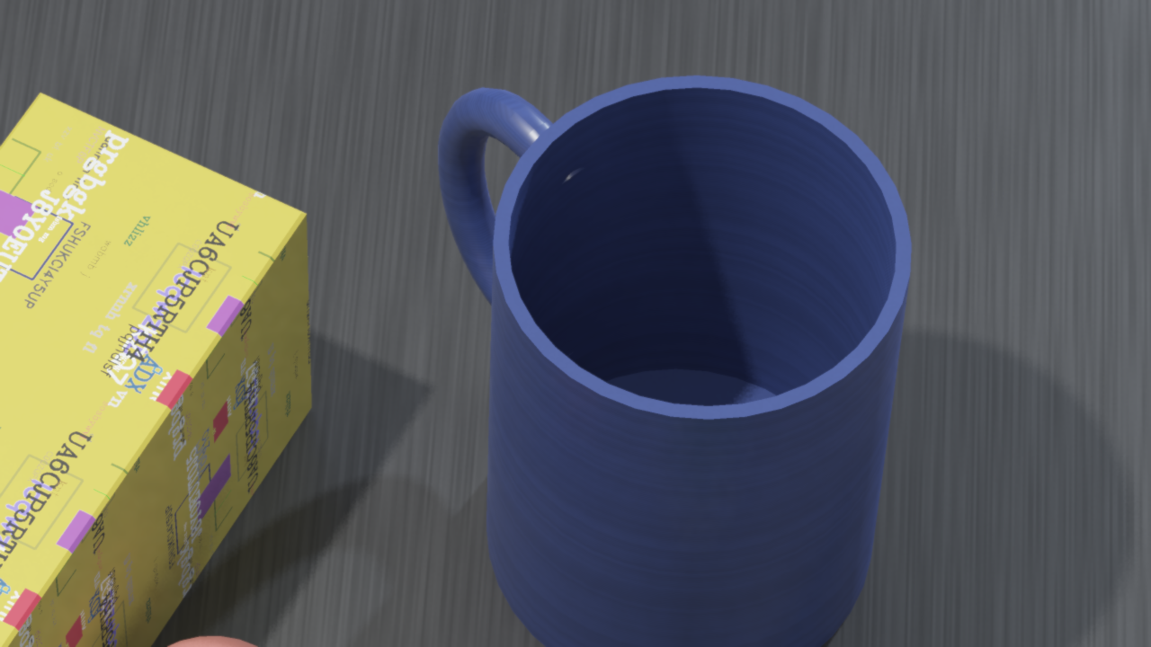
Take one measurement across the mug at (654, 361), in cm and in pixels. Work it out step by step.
Actual size ≈ 8.1 cm
Opposite edges: (490, 361), (897, 361)
Apparent size = 897 - 490 = 407 px
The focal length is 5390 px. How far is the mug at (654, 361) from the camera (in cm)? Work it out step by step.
Distance = focal length · actual size / apparent size = 5390 · 8.1 / 407 = 107.3 cm
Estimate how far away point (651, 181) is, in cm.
110.5
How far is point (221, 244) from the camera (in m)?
1.094
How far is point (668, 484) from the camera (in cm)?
105.6
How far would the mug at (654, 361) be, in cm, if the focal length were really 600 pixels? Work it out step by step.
Distance = focal length · actual size / apparent size = 600 · 8.1 / 407 = 11.9 cm
